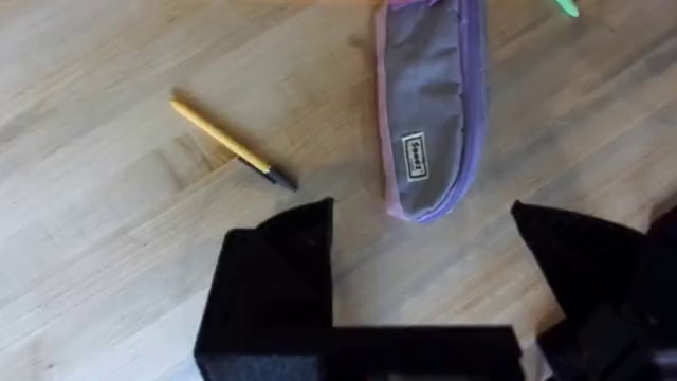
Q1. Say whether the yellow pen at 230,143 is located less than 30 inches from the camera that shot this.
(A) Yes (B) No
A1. A

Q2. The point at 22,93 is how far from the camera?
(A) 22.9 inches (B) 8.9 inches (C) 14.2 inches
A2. C

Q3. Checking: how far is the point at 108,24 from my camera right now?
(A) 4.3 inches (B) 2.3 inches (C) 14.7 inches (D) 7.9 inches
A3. C

